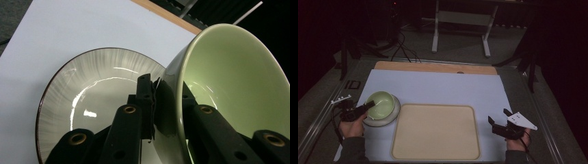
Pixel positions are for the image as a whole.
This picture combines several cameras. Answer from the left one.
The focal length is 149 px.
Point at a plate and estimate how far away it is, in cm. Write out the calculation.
Pixel: (92, 92)
Opposite edges: (36, 144), (132, 50)
Span in pixels = sqrt((132 - 36)**2 + (144 - 50)**2) = 134 px
Physical span ~ 14.2 cm
Distance from the camera = focal length * physical span / span in pixels = 149 * 14.2 / 134 = 15.8 cm
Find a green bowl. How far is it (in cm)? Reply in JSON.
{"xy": [233, 78], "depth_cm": 17.2}
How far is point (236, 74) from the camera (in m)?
0.169
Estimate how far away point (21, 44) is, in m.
0.159
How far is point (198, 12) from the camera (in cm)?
224.3
